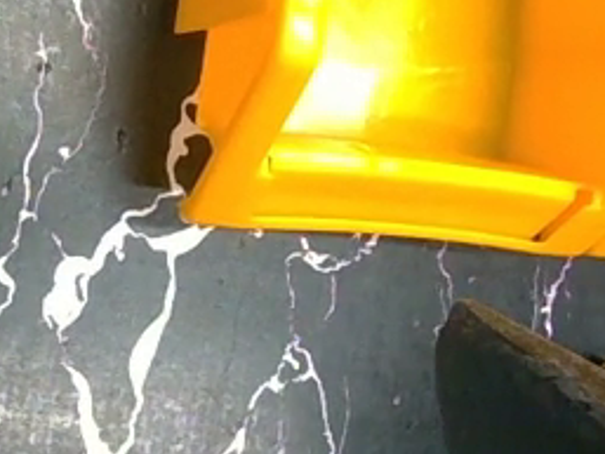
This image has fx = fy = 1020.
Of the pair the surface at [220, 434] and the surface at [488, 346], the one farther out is the surface at [220, 434].
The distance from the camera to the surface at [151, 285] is 28.3cm.
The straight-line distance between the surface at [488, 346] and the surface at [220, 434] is 17.6cm.
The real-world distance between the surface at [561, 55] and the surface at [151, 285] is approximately 13.5cm.
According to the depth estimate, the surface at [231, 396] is 29.7cm from the camera.
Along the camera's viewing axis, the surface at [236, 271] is 29.4cm out.
